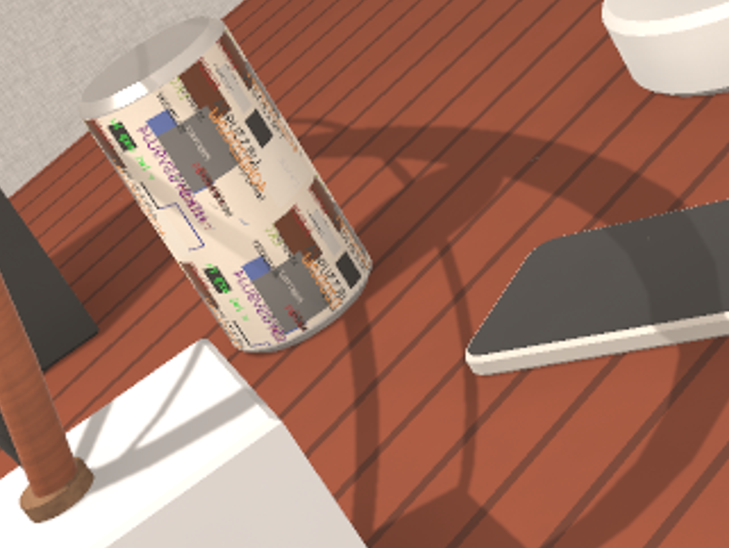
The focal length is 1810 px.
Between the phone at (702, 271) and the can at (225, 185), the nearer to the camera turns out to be the phone.
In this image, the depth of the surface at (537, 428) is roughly 560 mm.
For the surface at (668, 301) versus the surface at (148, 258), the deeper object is the surface at (148, 258).
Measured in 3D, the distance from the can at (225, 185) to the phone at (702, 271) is 196 mm.
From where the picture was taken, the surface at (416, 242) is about 735 mm away.
